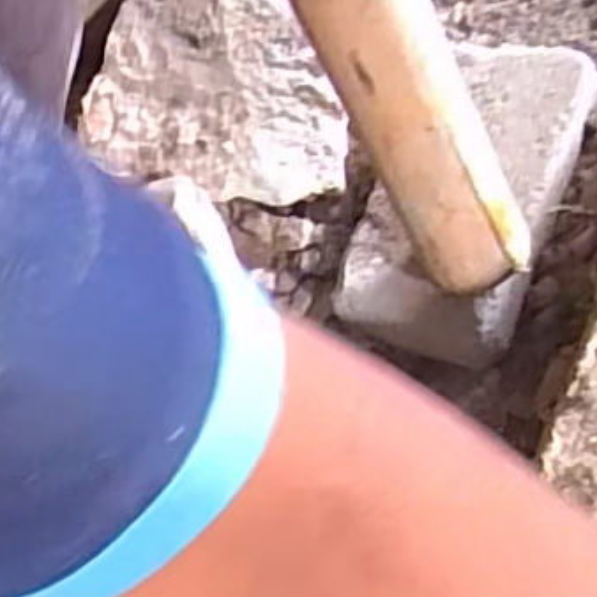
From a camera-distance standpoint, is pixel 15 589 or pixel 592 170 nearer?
pixel 15 589

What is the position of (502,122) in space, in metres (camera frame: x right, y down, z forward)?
(0.115, -0.099, 0.579)

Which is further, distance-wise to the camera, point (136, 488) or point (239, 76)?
point (239, 76)

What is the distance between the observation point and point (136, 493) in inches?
7.26

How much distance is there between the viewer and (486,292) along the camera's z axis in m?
0.533

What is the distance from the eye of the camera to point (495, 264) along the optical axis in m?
0.516

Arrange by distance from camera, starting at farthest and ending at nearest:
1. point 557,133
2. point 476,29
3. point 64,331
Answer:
1. point 476,29
2. point 557,133
3. point 64,331

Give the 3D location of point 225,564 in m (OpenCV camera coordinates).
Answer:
(-0.016, 0.057, 0.217)

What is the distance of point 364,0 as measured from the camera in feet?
1.378

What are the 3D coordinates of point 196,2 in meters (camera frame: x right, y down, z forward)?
(-0.059, -0.170, 0.589)

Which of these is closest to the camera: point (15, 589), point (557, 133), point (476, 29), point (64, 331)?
point (64, 331)

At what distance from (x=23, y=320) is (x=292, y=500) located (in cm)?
7.9

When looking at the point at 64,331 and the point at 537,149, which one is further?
the point at 537,149

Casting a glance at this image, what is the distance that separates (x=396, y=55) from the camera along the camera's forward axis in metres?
0.438

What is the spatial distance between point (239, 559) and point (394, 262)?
372 mm

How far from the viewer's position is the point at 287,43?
1.948 ft

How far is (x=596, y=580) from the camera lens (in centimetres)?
23.8

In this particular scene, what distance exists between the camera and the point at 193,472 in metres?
0.191

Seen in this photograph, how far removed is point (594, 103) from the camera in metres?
0.577

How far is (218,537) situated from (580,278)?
39.9 cm

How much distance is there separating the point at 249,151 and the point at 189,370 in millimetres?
419
